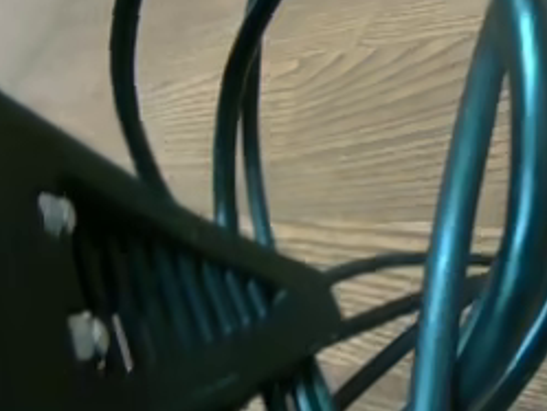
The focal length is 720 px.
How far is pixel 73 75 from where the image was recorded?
75.3 cm

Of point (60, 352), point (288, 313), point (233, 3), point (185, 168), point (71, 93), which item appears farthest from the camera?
point (71, 93)

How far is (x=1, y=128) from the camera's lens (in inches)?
4.51

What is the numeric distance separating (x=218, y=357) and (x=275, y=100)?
1.196 ft

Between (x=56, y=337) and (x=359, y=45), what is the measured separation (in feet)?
1.224

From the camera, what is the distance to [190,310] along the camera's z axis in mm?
126

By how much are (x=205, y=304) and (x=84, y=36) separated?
0.720m

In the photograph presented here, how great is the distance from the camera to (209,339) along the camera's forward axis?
12.3 centimetres

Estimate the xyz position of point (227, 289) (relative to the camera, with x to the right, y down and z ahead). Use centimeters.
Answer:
(-0.8, 1.6, 13.6)

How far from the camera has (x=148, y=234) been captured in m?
0.129

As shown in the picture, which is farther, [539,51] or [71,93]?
[71,93]

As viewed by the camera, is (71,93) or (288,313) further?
(71,93)

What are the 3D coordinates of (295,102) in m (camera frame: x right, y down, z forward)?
(0.016, -0.063, 0.455)

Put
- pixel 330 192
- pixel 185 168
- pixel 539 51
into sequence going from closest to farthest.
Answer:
1. pixel 539 51
2. pixel 330 192
3. pixel 185 168

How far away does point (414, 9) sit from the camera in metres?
0.426

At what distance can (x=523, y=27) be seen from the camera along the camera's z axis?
3.00 inches

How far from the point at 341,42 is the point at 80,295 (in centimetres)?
37.6

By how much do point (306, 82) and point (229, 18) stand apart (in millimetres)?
158

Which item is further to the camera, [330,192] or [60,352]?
[330,192]

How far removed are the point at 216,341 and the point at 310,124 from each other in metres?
0.315

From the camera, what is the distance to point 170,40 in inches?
25.43

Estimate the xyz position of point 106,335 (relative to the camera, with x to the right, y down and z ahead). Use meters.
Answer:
(-0.023, 0.019, 0.107)

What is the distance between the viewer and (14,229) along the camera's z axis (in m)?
0.105
